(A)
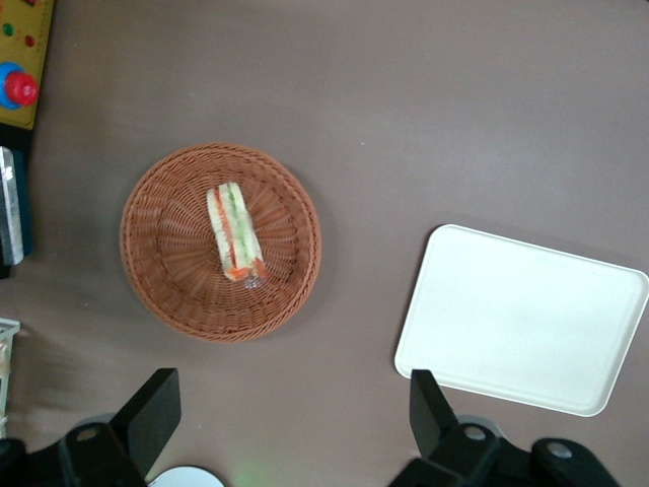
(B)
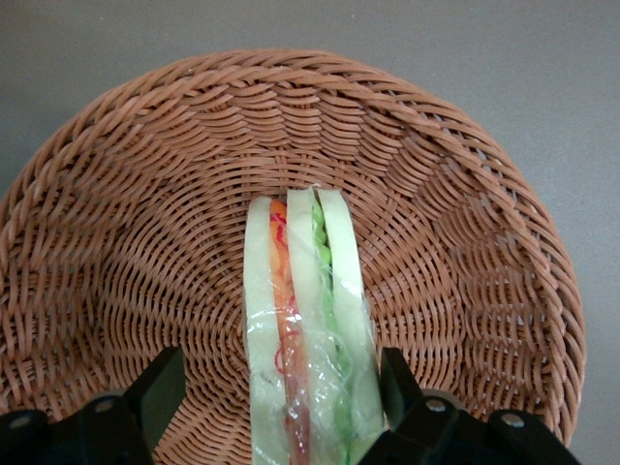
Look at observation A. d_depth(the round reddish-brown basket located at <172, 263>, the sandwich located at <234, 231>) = 8.6 cm.
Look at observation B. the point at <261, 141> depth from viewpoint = 19.5 cm.
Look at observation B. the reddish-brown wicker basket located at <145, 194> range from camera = 20.8 cm.
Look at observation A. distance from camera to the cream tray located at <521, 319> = 64.9 cm.
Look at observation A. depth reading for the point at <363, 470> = 69.3 cm.
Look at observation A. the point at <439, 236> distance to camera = 62.3 cm.
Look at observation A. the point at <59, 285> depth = 63.1 cm.
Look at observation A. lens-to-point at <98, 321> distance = 64.2 cm.
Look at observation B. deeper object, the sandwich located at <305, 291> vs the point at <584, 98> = The point at <584, 98>.
